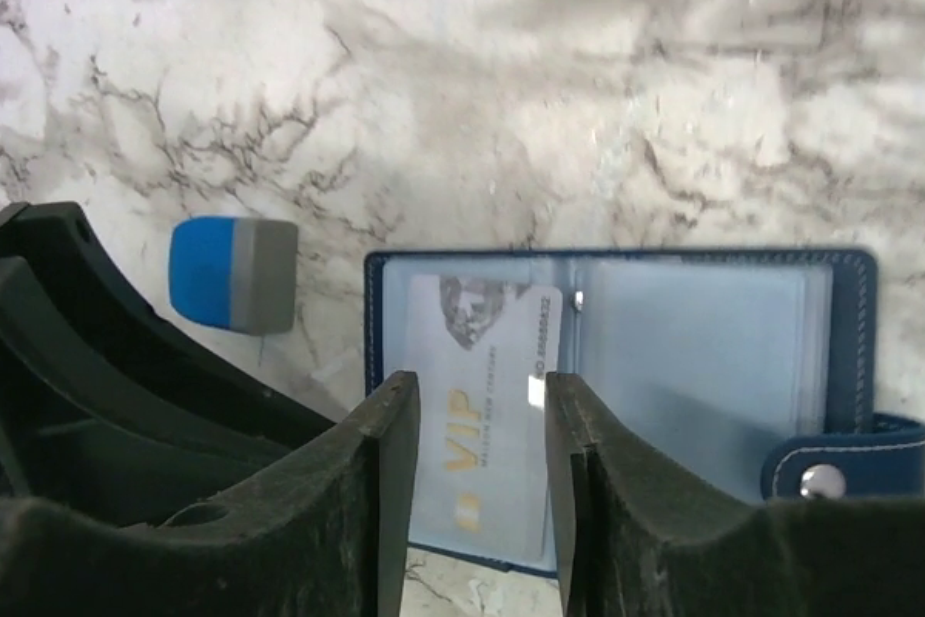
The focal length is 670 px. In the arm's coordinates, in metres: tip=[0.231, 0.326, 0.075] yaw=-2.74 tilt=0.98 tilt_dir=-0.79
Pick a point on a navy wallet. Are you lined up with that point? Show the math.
Navy wallet: pixel (660, 346)
Going straight down, the gripper lands at: (587, 364)
Error right in the picture ≈ 0.026 m
Error up in the picture ≈ 0.007 m
Picture right, in the arm's axes = (cos(yaw), sin(yaw)) = (cos(-2.74), sin(-2.74)) = (-0.920, -0.391)
Picture up, in the arm's axes = (-sin(yaw), cos(yaw)) = (0.391, -0.920)
Move = error right × picture right + error up × picture up = 0.026 × (-0.920, -0.391) + 0.007 × (0.391, -0.920) = (-0.021, -0.017) m
New position = tip + move = (0.231, 0.326) + (-0.021, -0.017) = (0.210, 0.309) m
Distance to move = √((-0.021)² + (-0.017)²) = 0.027 m
Lined up (within 0.02 m)? 0.027 ≥ 0.02, so no
